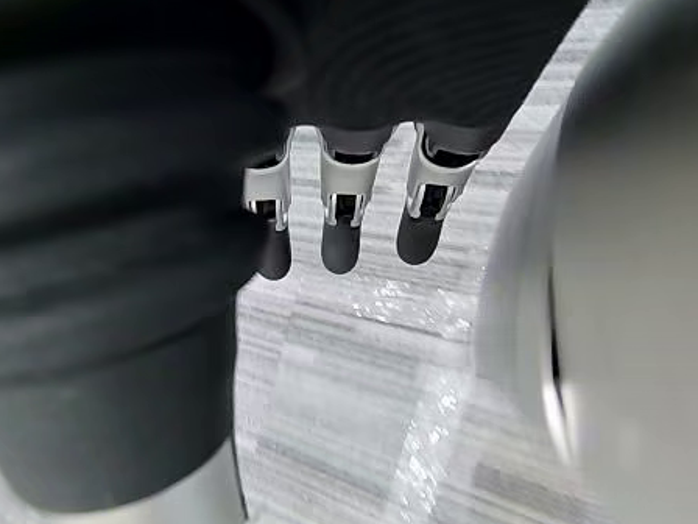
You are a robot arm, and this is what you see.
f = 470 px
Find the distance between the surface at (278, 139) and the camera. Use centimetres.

around 6.6 cm

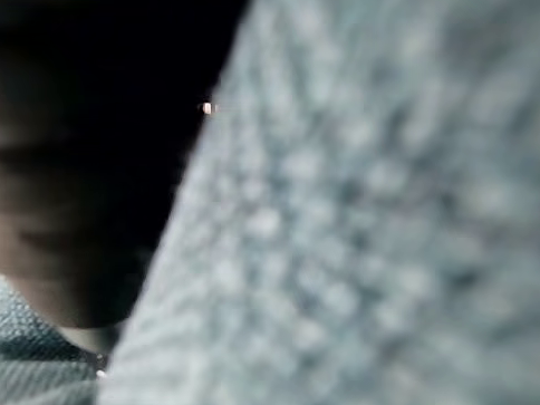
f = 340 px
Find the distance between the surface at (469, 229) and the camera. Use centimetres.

around 3.4 cm

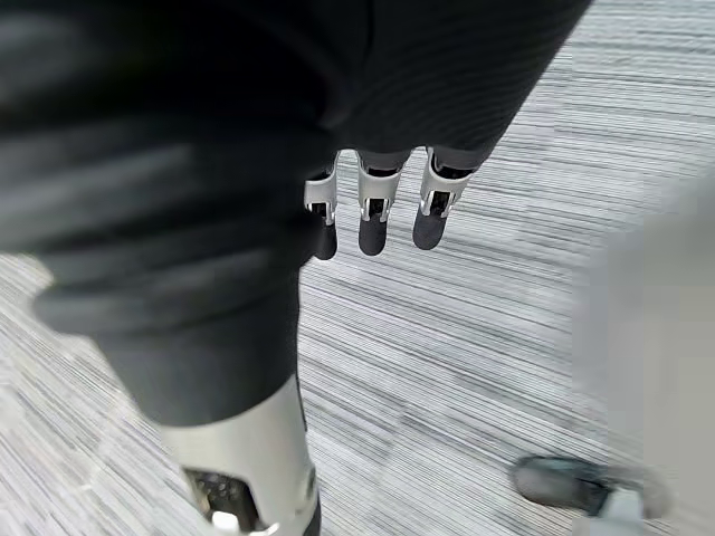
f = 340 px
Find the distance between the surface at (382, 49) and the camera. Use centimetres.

around 5.6 cm

